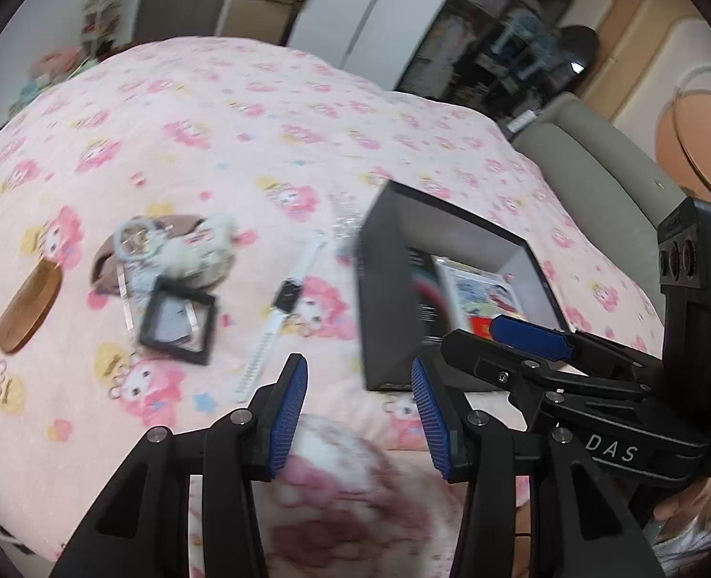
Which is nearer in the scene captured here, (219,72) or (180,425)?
(180,425)

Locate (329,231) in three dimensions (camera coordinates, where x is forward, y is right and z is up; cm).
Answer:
(40.6, -3.7, 8.1)

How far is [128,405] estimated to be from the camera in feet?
0.577

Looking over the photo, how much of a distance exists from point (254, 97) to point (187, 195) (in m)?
0.425

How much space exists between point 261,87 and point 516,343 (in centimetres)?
82.3

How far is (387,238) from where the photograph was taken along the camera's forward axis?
0.326m

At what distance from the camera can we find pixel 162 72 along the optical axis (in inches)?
17.27

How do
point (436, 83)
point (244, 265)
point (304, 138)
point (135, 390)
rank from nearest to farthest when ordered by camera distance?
point (135, 390) < point (244, 265) < point (304, 138) < point (436, 83)

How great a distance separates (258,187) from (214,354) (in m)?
0.260

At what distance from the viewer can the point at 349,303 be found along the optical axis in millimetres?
349

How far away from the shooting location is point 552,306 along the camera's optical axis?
1.281 feet

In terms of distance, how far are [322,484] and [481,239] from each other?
0.447m

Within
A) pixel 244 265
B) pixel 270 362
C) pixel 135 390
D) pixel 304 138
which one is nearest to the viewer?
pixel 135 390

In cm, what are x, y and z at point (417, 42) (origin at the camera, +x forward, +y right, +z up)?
(135.7, 40.2, 160.2)

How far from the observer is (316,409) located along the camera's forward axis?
254mm

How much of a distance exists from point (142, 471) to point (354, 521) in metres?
0.098

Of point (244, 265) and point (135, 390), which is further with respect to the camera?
point (244, 265)

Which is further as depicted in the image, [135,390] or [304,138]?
[304,138]

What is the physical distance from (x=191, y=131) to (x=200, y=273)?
29.3cm

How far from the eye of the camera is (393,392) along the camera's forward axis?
297 millimetres

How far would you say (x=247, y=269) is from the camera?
1.031ft

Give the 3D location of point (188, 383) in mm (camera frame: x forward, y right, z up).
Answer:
(215, -146, -83)

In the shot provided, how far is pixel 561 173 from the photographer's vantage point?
3.226 feet
